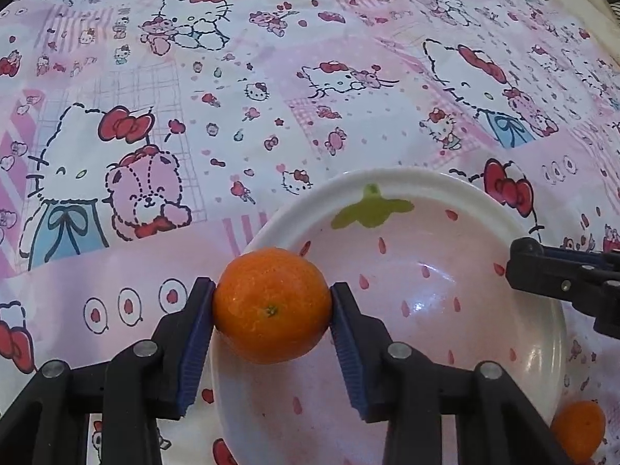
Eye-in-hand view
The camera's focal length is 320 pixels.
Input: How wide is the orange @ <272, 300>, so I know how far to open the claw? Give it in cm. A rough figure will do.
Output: ~4 centimeters
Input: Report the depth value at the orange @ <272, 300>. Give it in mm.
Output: ~98 millimeters
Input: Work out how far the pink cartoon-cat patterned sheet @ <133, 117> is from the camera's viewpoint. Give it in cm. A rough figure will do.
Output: ~20 centimeters
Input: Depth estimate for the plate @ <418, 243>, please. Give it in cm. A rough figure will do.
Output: ~17 centimeters
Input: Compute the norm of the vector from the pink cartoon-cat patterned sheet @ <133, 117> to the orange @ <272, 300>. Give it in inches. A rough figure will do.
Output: ~7 inches
